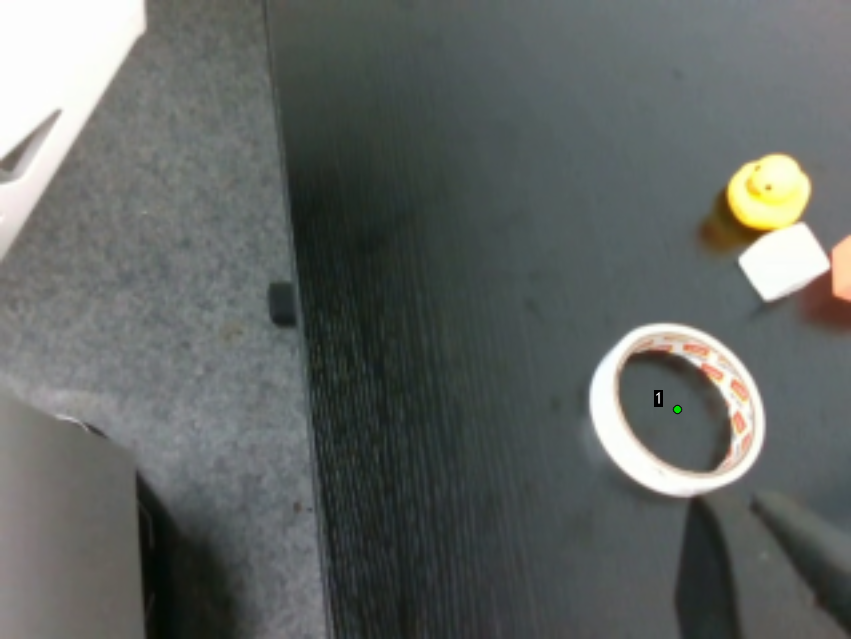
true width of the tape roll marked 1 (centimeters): 9.1
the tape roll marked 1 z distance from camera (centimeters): 44.9
